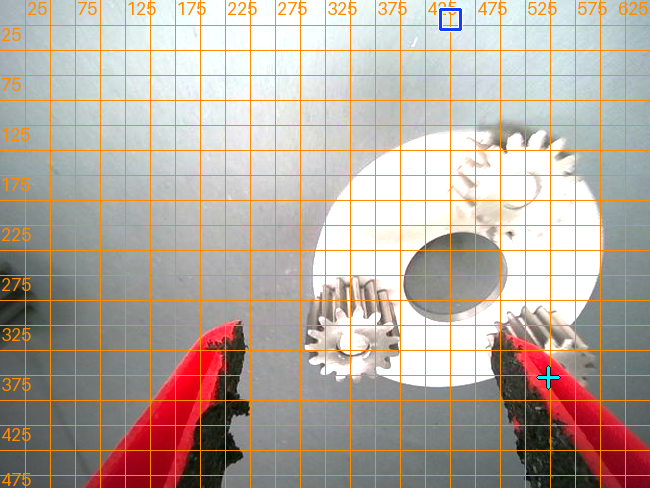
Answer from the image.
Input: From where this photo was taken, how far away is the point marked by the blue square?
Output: 5.9 in
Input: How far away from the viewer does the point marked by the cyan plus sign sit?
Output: 3.1 in
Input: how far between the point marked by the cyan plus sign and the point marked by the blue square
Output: 5.3 in
